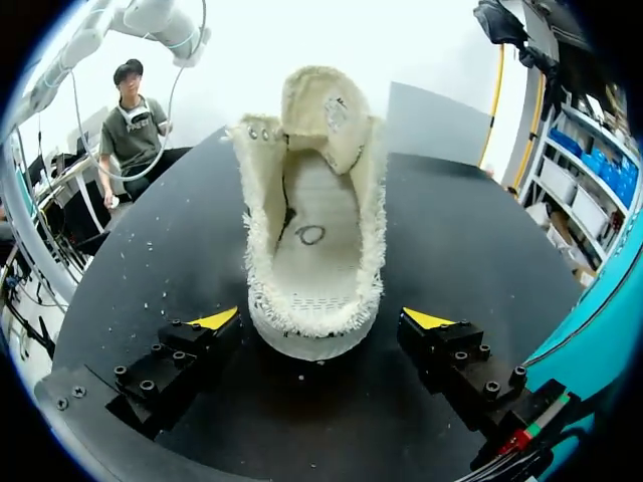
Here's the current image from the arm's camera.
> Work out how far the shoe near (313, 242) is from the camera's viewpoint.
154 millimeters
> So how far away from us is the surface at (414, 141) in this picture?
353 millimeters
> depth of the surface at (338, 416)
81 millimeters
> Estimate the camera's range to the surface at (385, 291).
143 millimeters
